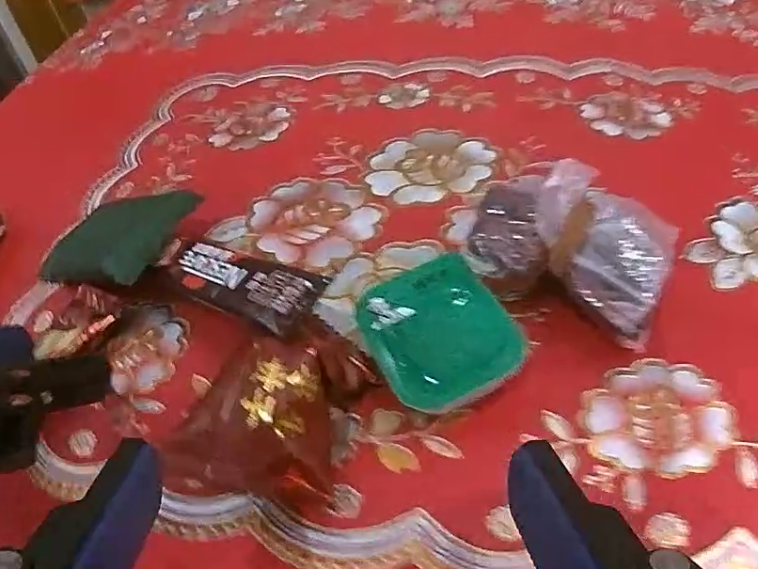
I'd like to know the width of the bright green packet.
Answer:
4 centimeters
What is the depth value of the bright green packet?
Answer:
18 centimeters
